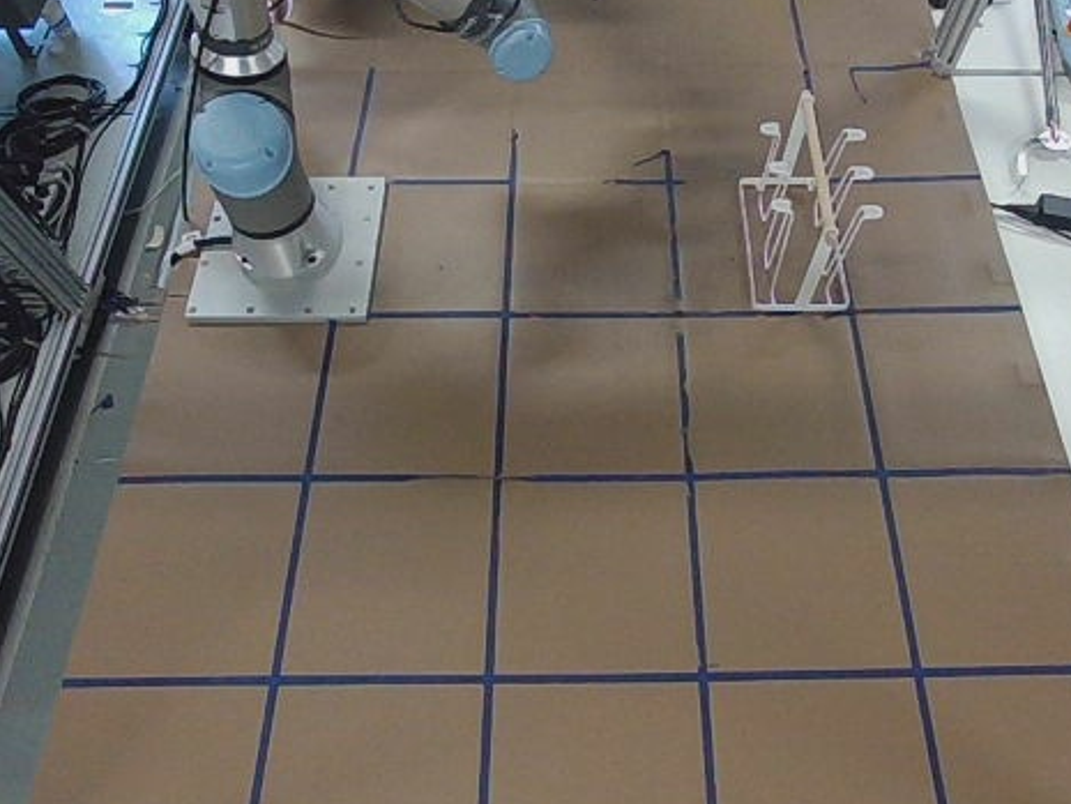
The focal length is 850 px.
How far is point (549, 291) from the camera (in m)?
1.199
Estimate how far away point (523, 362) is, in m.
1.145
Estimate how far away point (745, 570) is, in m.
1.001
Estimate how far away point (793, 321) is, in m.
1.173
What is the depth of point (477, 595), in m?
0.988
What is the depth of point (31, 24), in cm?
234.7
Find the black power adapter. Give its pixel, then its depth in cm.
(1065, 213), 133.2 cm
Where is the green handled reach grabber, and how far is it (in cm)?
(1053, 137), 141.2 cm
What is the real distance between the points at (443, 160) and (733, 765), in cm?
92.9
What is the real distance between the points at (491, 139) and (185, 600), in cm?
78.5
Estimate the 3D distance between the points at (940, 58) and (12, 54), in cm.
242.8
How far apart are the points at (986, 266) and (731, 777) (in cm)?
77.7
